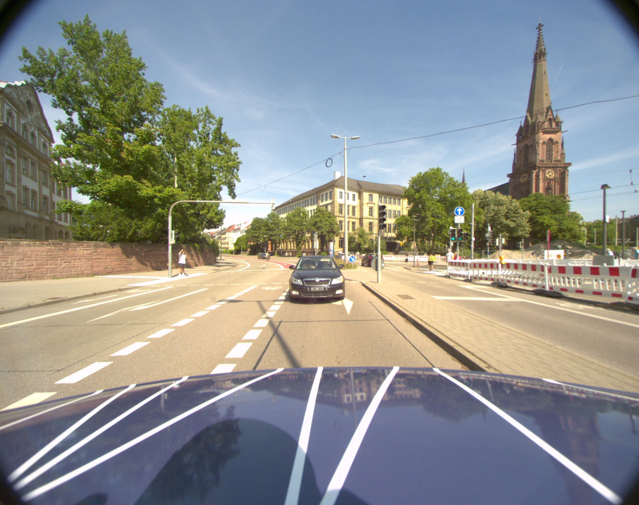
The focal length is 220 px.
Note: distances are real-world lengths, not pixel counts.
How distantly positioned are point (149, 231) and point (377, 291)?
55.5ft

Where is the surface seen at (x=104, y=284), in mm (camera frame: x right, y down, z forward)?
(-12158, 1632, 12622)

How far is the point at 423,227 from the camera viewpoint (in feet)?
158

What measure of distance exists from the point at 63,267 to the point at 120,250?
314 cm

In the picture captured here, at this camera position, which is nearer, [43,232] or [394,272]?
[394,272]

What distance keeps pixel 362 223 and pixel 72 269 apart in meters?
58.8

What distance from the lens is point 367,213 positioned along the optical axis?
64.8m

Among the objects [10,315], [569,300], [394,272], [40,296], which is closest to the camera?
[10,315]

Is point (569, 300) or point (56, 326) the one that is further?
point (569, 300)

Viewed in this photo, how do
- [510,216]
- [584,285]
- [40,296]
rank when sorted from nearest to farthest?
[40,296] → [584,285] → [510,216]

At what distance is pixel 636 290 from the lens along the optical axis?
31.7 feet

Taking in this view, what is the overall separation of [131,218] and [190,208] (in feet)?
20.6

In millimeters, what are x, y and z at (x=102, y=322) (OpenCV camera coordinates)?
(-5626, 1740, 5786)

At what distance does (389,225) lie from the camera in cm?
6907

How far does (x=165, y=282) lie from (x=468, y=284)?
1751 centimetres

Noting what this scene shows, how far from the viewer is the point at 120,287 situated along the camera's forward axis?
1165cm

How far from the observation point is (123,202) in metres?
16.5

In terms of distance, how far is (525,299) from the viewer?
7951 mm

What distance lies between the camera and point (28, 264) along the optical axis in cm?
1231

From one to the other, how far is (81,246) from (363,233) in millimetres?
50447

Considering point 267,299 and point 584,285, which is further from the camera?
point 584,285

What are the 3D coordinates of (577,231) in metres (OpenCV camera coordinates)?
(68.51, -6.16, 59.76)

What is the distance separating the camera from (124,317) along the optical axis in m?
6.23
